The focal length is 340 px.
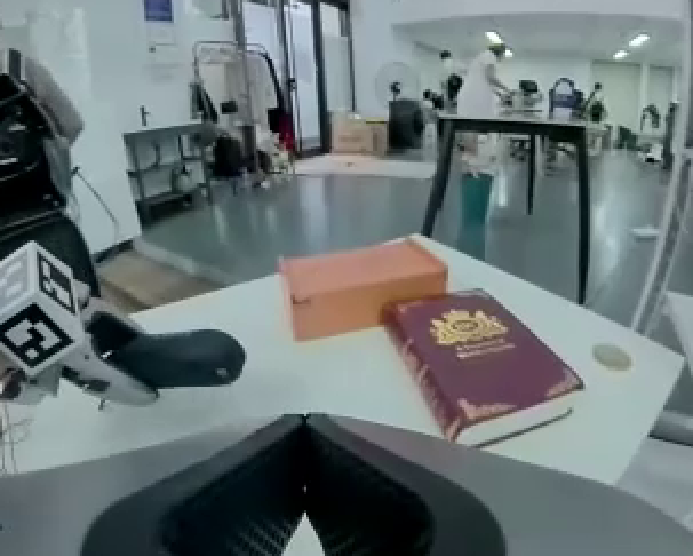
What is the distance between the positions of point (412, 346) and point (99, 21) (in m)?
3.090

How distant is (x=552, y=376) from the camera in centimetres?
35.6

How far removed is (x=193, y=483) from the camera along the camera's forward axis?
6.9 cm

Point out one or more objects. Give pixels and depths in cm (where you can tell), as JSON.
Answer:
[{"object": "black glasses case", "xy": [172, 358]}, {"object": "dark red book", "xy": [486, 362], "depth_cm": 38.7}, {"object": "orange box", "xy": [364, 284], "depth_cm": 49.5}]

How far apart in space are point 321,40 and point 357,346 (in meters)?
5.281

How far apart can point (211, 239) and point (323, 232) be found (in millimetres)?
767

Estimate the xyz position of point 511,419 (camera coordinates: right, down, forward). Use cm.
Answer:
(16.4, 14.2, 32.4)

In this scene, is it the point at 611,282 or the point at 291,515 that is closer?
the point at 291,515

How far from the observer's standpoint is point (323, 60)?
177.24 inches

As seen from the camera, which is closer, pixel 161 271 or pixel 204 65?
pixel 161 271

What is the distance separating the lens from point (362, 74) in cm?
503.4

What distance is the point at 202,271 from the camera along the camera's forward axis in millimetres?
1889

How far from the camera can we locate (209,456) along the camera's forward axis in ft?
0.269

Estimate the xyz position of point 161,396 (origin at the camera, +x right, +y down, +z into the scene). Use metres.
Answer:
(-0.229, 0.154, 0.393)

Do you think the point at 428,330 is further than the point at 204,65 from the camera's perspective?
No

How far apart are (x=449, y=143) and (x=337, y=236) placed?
1076 millimetres

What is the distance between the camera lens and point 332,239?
7.197 ft

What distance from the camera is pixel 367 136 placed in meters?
4.751
